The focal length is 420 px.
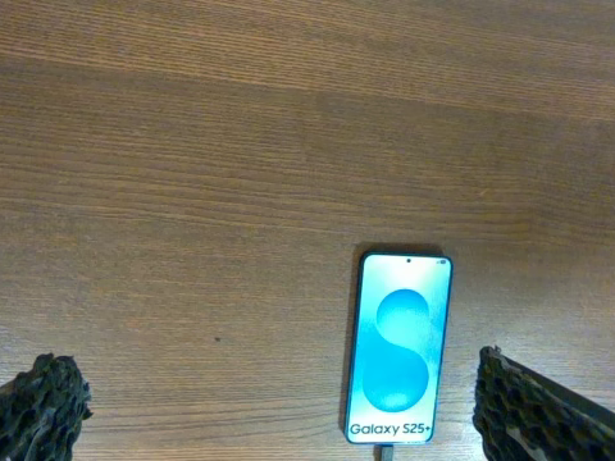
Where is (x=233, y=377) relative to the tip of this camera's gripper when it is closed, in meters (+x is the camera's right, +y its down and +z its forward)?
(-0.051, 0.079, 0.223)

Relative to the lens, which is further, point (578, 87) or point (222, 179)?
point (578, 87)

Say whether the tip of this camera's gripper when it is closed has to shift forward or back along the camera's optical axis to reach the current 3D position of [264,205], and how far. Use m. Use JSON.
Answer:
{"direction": "forward", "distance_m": 0.215}

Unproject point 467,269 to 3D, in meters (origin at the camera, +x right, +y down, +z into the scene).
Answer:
(0.130, 0.032, 0.350)

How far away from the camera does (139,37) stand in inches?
11.00

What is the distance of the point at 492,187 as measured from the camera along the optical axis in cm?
34.7

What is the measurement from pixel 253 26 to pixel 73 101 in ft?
0.445

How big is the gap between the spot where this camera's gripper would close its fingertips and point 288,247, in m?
0.223

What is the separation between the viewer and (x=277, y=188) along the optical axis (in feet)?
1.019

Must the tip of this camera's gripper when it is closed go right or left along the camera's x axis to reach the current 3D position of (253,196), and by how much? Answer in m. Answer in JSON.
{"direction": "left", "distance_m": 0.034}

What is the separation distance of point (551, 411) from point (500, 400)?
1.7 cm

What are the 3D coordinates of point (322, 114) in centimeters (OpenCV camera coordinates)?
(1.0, -8.6, 31.2)

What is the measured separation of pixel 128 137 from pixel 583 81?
364 mm

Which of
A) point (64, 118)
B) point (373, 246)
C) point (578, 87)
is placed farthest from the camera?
point (578, 87)

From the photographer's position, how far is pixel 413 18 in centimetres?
31.9

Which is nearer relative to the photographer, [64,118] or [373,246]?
[64,118]

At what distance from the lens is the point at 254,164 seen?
30.5 cm

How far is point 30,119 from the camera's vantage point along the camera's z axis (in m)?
0.270

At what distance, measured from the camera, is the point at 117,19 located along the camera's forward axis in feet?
0.904

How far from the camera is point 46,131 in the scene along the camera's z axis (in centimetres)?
27.3

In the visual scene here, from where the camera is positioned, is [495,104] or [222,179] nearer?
[222,179]

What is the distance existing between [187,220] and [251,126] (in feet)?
0.273

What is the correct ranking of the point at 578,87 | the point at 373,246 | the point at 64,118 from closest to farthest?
the point at 64,118 → the point at 373,246 → the point at 578,87

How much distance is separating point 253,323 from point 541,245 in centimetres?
25.0

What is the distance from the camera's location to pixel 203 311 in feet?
1.011

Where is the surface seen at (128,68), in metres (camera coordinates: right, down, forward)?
(-0.124, -0.112, 0.280)

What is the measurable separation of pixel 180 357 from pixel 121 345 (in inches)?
1.73
